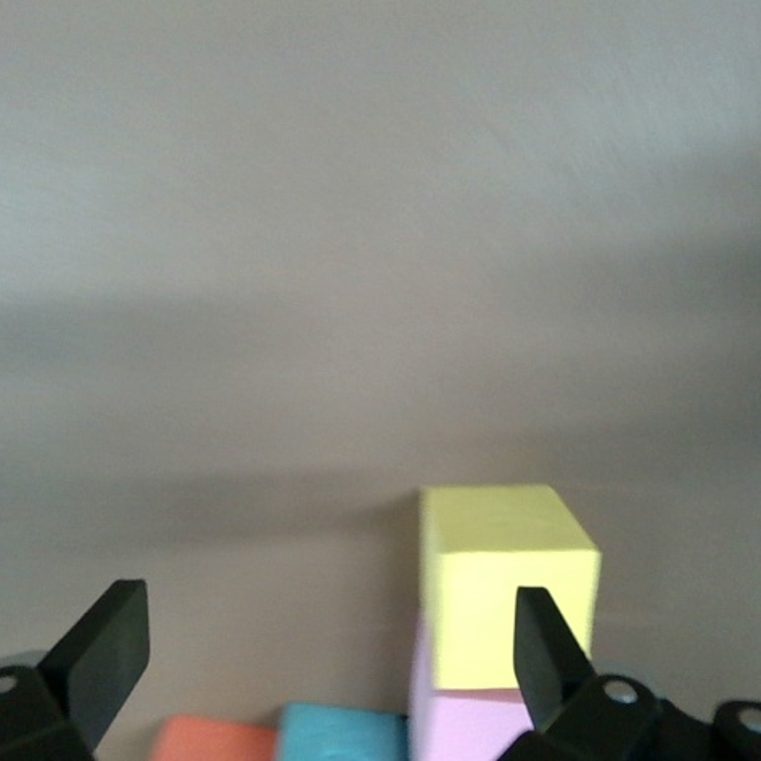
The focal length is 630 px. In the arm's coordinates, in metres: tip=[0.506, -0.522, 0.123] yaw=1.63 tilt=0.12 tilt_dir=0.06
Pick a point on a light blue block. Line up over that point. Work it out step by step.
Light blue block: at (319, 732)
Spot straight below the gripper: (349, 459)
Gap right in the picture ≈ -0.018 m
Gap up in the picture ≈ -0.135 m
Picture right, in the arm's axes = (cos(yaw), sin(yaw)) = (cos(1.63), sin(1.63)) = (-0.059, 0.998)
Picture up, in the arm's axes = (-sin(yaw), cos(yaw)) = (-0.998, -0.059)
Move = gap right * picture right + gap up * picture up = -0.018 * (-0.059, 0.998) + (-0.135) * (-0.998, -0.059) = (0.136, -0.010) m
New position = tip + move = (0.506, -0.522) + (0.136, -0.010) = (0.642, -0.532) m
Distance to move = sqrt(0.136^2 + (-0.010)^2) = 0.136 m
Lined up already (within 0.02 m)? 0.136 >= 0.02, so no
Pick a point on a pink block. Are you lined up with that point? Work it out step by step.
Pink block: at (454, 724)
Spot straight below the gripper: (349, 459)
Gap right in the picture ≈ 0.042 m
Gap up in the picture ≈ -0.092 m
Picture right, in the arm's axes = (cos(yaw), sin(yaw)) = (cos(1.63), sin(1.63)) = (-0.059, 0.998)
Picture up, in the arm's axes = (-sin(yaw), cos(yaw)) = (-0.998, -0.059)
Move = gap right * picture right + gap up * picture up = 0.042 * (-0.059, 0.998) + (-0.092) * (-0.998, -0.059) = (0.089, 0.047) m
New position = tip + move = (0.506, -0.522) + (0.089, 0.047) = (0.595, -0.475) m
Distance to move = sqrt(0.089^2 + 0.047^2) = 0.101 m
Lined up (within 0.02 m)? 0.101 >= 0.02, so no
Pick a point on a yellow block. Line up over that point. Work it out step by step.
Yellow block: at (493, 542)
Spot straight below the gripper: (349, 459)
Gap right in the picture ≈ 0.056 m
Gap up in the picture ≈ -0.014 m
Picture right, in the arm's axes = (cos(yaw), sin(yaw)) = (cos(1.63), sin(1.63)) = (-0.059, 0.998)
Picture up, in the arm's axes = (-sin(yaw), cos(yaw)) = (-0.998, -0.059)
Move = gap right * picture right + gap up * picture up = 0.056 * (-0.059, 0.998) + (-0.014) * (-0.998, -0.059) = (0.011, 0.057) m
New position = tip + move = (0.506, -0.522) + (0.011, 0.057) = (0.517, -0.465) m
Distance to move = sqrt(0.011^2 + 0.057^2) = 0.058 m
Lined up already (within 0.02 m)? 0.058 >= 0.02, so no
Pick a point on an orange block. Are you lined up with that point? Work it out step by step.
Orange block: at (190, 737)
Spot straight below the gripper: (349, 459)
Gap right in the picture ≈ -0.084 m
Gap up in the picture ≈ -0.143 m
Picture right, in the arm's axes = (cos(yaw), sin(yaw)) = (cos(1.63), sin(1.63)) = (-0.059, 0.998)
Picture up, in the arm's axes = (-sin(yaw), cos(yaw)) = (-0.998, -0.059)
Move = gap right * picture right + gap up * picture up = -0.084 * (-0.059, 0.998) + (-0.143) * (-0.998, -0.059) = (0.148, -0.075) m
New position = tip + move = (0.506, -0.522) + (0.148, -0.075) = (0.654, -0.597) m
Distance to move = sqrt(0.148^2 + (-0.075)^2) = 0.166 m
Lined up (within 0.02 m)? 0.166 >= 0.02, so no
